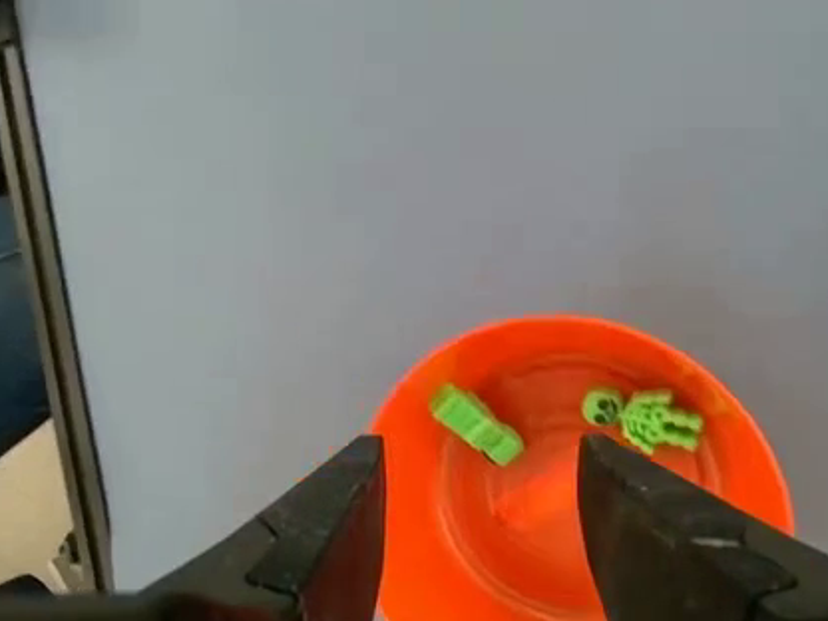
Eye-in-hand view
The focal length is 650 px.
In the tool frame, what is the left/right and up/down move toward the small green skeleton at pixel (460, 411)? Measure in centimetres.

Right by 0.1 centimetres and down by 3.0 centimetres.

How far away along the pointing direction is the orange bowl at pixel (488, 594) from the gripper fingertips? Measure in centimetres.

~8.4 centimetres.

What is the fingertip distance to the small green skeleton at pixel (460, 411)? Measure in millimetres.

~90 millimetres.

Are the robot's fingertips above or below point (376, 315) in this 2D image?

Below.

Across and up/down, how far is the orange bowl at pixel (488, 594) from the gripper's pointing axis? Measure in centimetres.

Right by 1.2 centimetres and down by 9.9 centimetres.

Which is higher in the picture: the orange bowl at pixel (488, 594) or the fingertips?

The fingertips.

